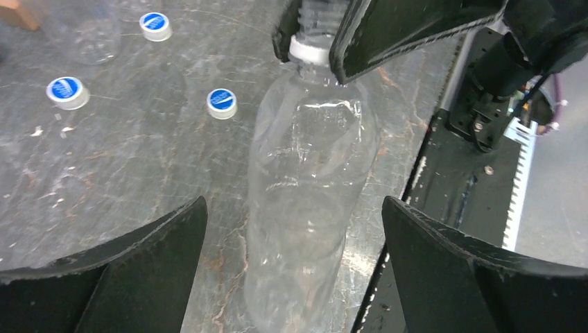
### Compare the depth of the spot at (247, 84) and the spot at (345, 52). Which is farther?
The spot at (247, 84)

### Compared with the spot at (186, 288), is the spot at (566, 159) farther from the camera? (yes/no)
Yes

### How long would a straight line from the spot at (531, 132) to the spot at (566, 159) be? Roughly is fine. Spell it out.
Two inches

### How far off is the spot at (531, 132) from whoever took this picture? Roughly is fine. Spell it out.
Fifteen inches

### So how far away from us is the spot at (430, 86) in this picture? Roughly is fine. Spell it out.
Fifteen inches

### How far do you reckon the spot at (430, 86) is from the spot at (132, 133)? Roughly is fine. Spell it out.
Fourteen inches

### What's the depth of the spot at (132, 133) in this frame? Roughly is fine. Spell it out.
Twelve inches

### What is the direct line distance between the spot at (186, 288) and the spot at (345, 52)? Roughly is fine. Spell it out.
Four inches

